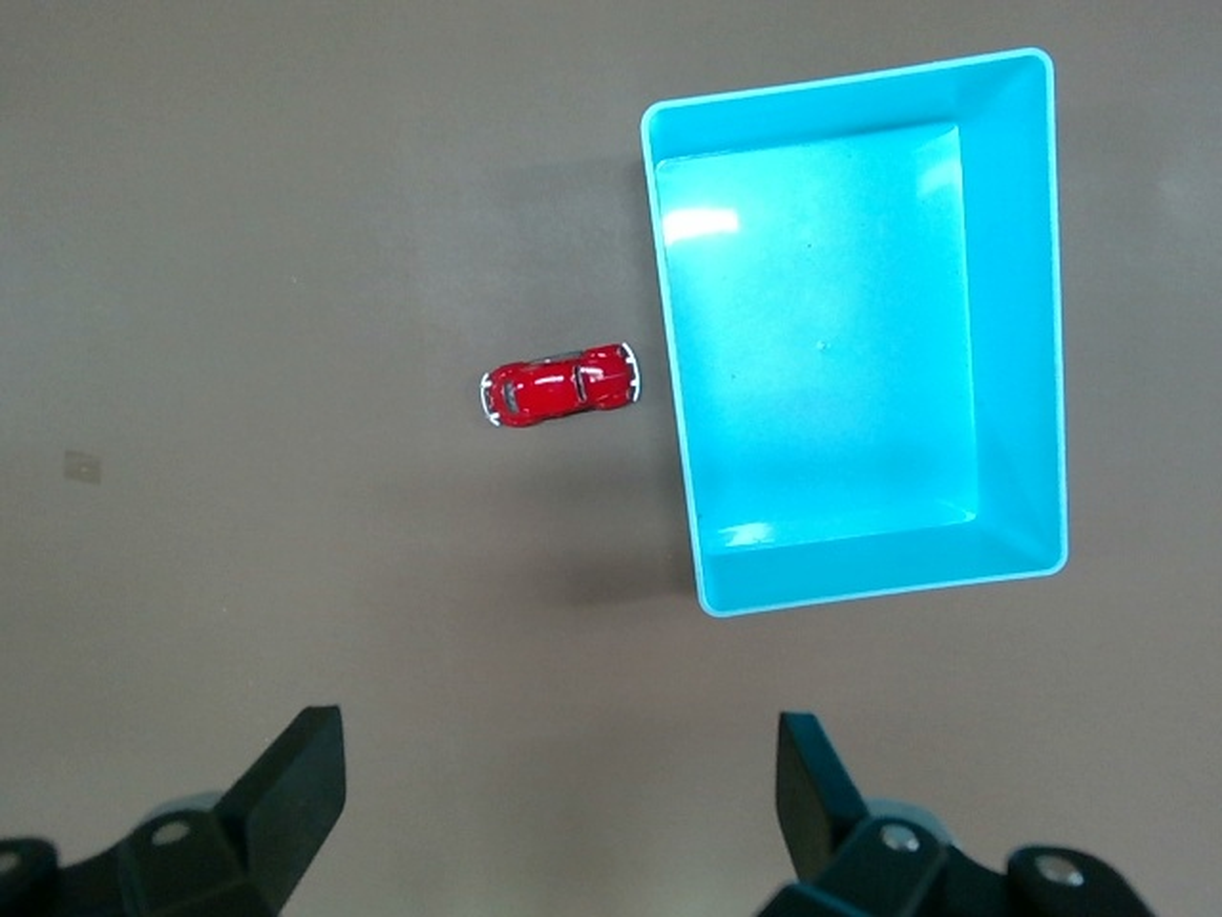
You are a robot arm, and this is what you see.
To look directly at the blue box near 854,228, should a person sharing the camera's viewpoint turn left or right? right
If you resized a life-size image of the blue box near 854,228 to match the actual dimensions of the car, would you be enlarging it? no
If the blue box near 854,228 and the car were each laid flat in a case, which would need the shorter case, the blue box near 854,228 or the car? the car
